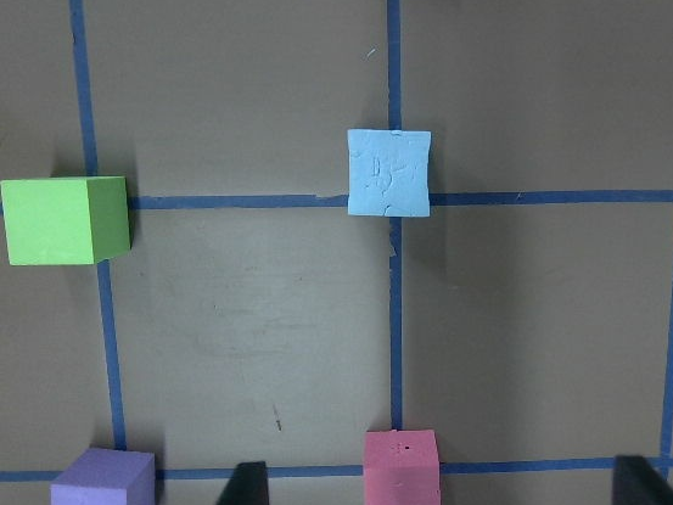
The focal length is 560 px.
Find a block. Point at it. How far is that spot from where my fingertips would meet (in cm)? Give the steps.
Where the fingertips would meet: pixel (436, 471), depth: about 16.0 cm
Block: pixel (63, 220), depth: about 39.0 cm
Forward = object depth - fingertip depth = 39.0 - 16.0 = 23.0 cm
Right of the fingertips: about -24.0 cm
Down from the fingertips: about -9.1 cm
Straight-line distance = sqrt(forward^2 + right^2 + down^2) = sqrt(23.0^2 + (-24.0)^2 + (-9.1)^2) = 34.5 cm
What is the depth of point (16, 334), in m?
0.470
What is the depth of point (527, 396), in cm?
49.0
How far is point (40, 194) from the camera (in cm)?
38.6
